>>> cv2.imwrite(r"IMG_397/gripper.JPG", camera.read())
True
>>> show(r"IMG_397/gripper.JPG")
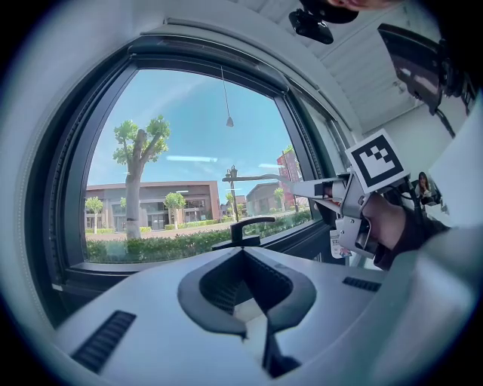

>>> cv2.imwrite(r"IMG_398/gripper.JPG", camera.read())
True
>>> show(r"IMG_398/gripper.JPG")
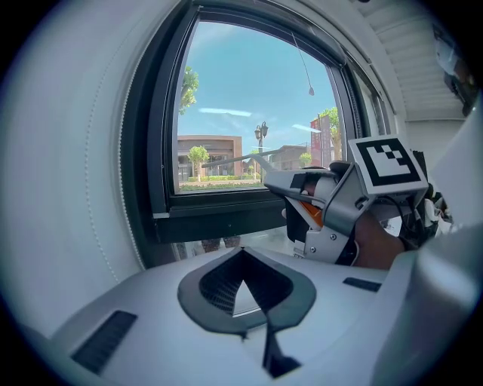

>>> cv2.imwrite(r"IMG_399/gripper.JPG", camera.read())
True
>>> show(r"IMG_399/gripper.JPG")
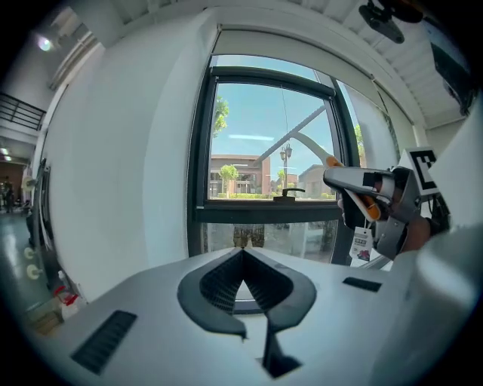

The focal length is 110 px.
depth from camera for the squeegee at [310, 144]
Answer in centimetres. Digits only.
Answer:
63.8
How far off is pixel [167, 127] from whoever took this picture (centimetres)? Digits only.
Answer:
29.0
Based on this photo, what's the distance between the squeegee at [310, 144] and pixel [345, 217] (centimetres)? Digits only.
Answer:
65.0
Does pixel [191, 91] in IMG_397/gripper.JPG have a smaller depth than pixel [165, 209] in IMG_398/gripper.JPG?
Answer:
No
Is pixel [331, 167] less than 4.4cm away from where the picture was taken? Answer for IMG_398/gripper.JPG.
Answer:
No
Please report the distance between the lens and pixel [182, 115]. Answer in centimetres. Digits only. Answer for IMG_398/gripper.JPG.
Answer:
27.0
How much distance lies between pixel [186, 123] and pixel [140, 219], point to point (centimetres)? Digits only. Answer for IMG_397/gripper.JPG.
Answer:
33.5
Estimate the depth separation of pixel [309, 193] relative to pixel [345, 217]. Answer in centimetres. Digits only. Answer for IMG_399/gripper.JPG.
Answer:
48.3
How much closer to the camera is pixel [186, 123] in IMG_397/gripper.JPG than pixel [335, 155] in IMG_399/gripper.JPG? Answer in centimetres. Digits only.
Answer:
25.6
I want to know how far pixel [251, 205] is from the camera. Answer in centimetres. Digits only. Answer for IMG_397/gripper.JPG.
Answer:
37.6
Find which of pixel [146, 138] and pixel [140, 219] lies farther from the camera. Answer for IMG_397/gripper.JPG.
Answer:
pixel [146, 138]
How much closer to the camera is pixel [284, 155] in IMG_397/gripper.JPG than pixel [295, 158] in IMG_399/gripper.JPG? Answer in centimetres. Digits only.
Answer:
13.7
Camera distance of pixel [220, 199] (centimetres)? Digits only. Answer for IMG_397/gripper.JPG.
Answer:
33.6
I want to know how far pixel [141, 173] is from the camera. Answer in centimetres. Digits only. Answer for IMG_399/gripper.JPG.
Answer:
22.2
